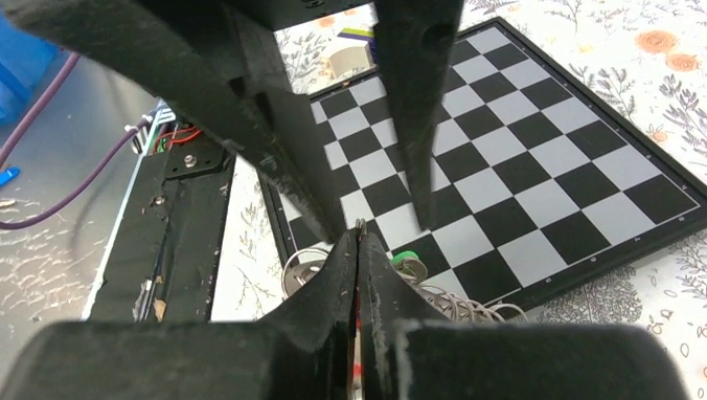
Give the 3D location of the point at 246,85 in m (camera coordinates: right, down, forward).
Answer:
(-0.027, -0.029, 0.115)

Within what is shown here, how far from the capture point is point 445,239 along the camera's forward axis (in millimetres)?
354

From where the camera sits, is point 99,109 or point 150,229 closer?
point 150,229

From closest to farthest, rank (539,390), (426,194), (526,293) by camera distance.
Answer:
(539,390) → (426,194) → (526,293)

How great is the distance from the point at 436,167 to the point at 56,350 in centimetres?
38.0

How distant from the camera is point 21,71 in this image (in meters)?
0.705

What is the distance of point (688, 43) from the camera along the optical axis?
44.0 centimetres

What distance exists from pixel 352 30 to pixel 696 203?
1.411 feet

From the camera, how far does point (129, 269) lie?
0.441m

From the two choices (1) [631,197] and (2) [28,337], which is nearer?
(1) [631,197]

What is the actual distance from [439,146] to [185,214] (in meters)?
0.266

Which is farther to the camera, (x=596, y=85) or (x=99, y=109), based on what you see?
(x=99, y=109)

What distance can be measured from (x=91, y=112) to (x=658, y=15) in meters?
0.726

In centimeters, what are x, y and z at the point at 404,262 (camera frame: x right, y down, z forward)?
(3.9, 4.7, 34.6)

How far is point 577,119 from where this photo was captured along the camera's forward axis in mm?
392

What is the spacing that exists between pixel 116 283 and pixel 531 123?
0.415 m

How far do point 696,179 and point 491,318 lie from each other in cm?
18.9

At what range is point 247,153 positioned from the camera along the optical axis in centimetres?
12.7

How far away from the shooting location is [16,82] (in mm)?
688

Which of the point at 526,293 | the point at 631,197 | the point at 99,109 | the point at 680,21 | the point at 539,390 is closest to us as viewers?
the point at 539,390

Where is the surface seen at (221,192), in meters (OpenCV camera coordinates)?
(-0.139, -0.008, 0.477)

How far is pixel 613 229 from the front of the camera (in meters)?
0.323

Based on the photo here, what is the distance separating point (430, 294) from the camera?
328 mm
